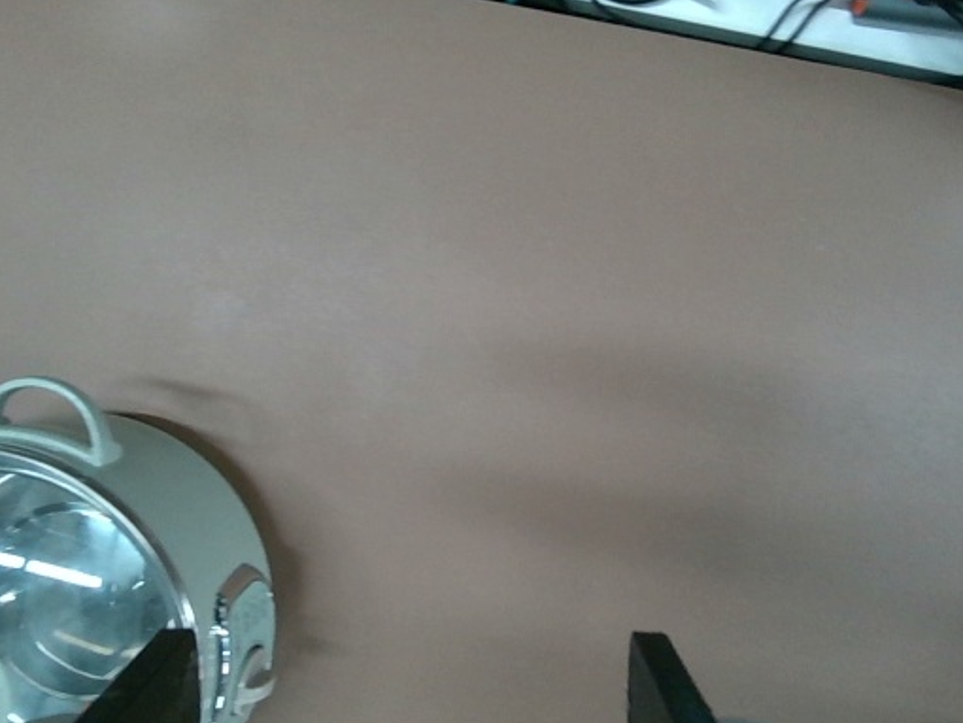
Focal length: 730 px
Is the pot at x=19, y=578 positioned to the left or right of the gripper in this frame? left
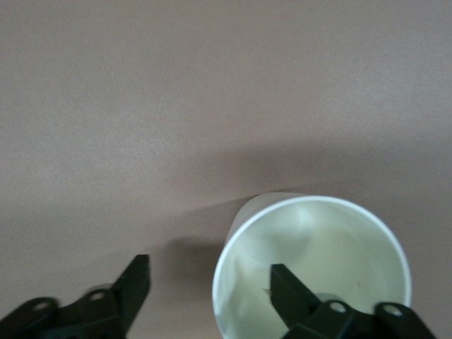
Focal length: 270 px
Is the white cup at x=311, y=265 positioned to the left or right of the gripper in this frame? right
